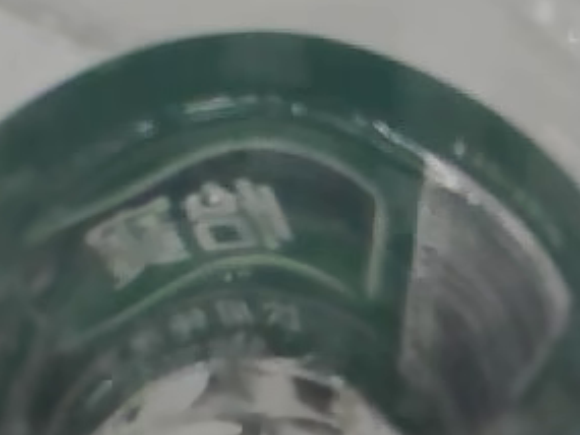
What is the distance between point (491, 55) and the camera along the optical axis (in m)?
0.486

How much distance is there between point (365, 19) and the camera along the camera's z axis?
1.673ft

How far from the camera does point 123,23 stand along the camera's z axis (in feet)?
1.949

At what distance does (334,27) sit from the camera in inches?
20.53
